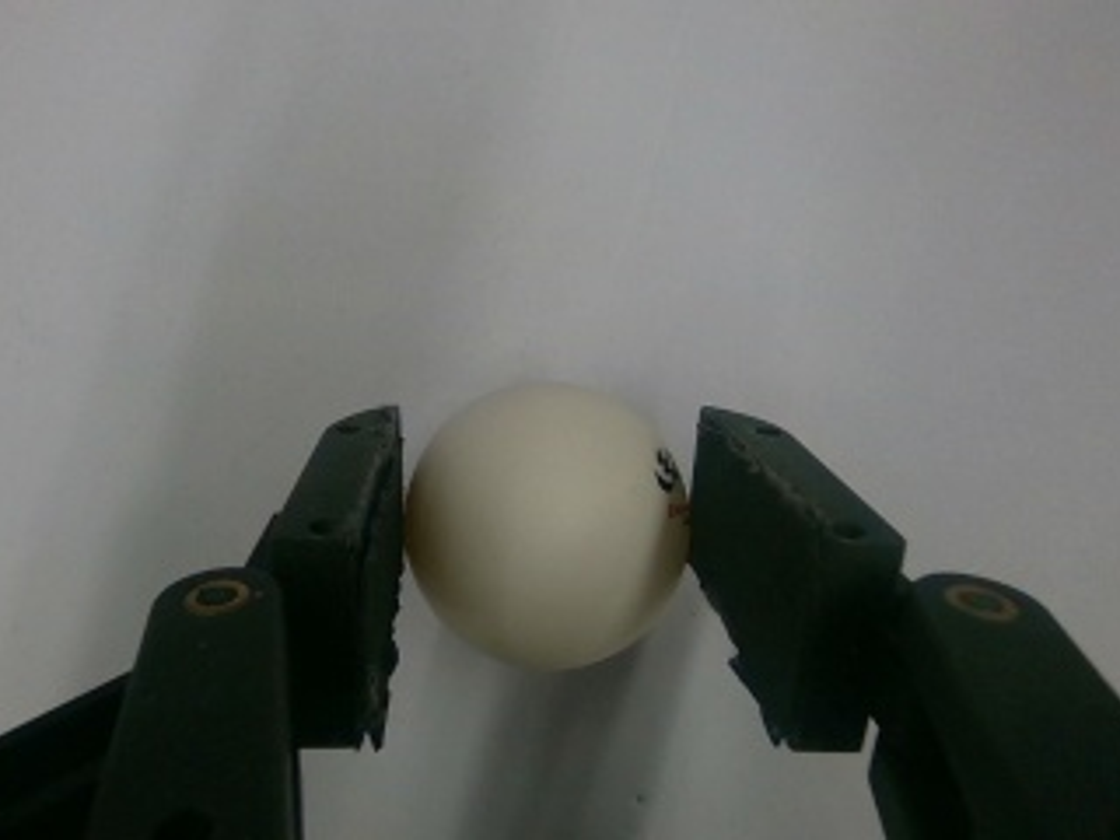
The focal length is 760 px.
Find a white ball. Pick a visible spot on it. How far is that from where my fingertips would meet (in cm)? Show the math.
Where the fingertips would meet: pixel (547, 470), depth ≈ 11.4 cm
White ball: pixel (547, 512), depth ≈ 8.2 cm
Ahead = object depth − fingertip depth = 8.2 − 11.4 = -3.2 cm
Right of the fingertips ≈ -0.3 cm
Down from the fingertips ≈ 0.2 cm
Straight-line distance = √(ahead² + right² + down²) = √((-3.2)² + (-0.3)² + 0.2²) = 3.2 cm
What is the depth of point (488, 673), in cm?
13.4
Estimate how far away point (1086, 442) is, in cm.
12.4
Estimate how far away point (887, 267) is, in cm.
13.4
